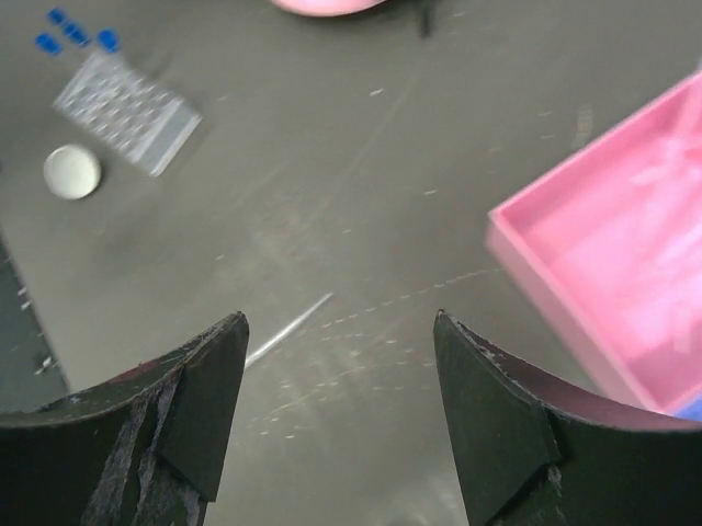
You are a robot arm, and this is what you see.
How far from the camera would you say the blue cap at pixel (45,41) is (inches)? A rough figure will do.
15 inches

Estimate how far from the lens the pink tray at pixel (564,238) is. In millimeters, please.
330 millimeters

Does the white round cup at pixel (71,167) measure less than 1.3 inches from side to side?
Nope

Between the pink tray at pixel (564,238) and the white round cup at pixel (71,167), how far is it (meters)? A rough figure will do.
0.48 meters

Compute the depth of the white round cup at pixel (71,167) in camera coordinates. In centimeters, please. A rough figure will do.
44 centimeters

